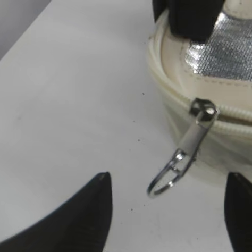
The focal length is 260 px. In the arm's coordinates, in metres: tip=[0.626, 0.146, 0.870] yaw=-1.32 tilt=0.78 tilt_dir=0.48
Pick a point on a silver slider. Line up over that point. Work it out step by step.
Silver slider: at (203, 111)
Spot straight below the gripper: (194, 210)
Error right in the image ≈ 0.020 m
Error up in the image ≈ 0.029 m
Image right, in the arm's axes = (cos(yaw), sin(yaw)) = (cos(-1.32), sin(-1.32)) = (0.248, -0.969)
Image up, in the arm's axes = (-sin(yaw), cos(yaw)) = (0.969, 0.248)
Move = error right × image right + error up × image up = 0.020 × (0.248, -0.969) + 0.029 × (0.969, 0.248) = (0.033, -0.012) m
Goal = tip + move = (0.626, 0.146) + (0.033, -0.012) = (0.659, 0.134) m
Length of the move = √(0.033² + (-0.012)²) = 0.035 m
Lined up to begin with (within 0.02 m)? 0.035 ≥ 0.02, so no
